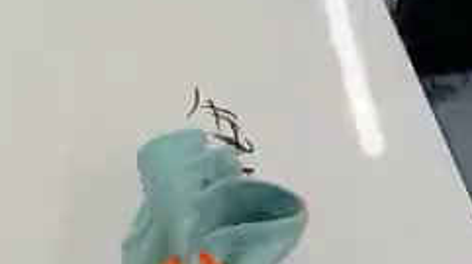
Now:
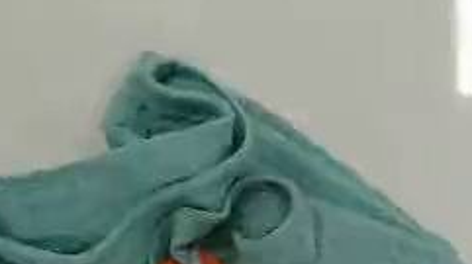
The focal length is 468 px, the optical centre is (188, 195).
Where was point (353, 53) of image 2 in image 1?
[79, 192]
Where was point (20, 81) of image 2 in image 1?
out of view
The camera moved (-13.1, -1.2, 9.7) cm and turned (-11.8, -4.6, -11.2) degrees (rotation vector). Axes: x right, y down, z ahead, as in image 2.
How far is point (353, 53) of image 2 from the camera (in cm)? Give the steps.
Same point in image 1: (79, 192)
Lens distortion: small
Without the rotation = (79, 192) rotated by (11.8, 4.6, 11.2) degrees = (128, 77)
Parallax in x = 128 − 353 = -225 px
Pixels from centre = 128 − 188 = -60 px
Depth = (focal length × move right − pixels from centre × move ahead) ÷ parallax = (468 × (-13.1) − (-60) × 9.7) ÷ (-225) = (-6130.8 − (-582)) ÷ (-225) = -5548.8 ÷ (-225) = 24.7 cm
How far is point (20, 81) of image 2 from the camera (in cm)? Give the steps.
Same point in image 1: out of view, so can't triangulate
Depth ≈ 24.3 cm
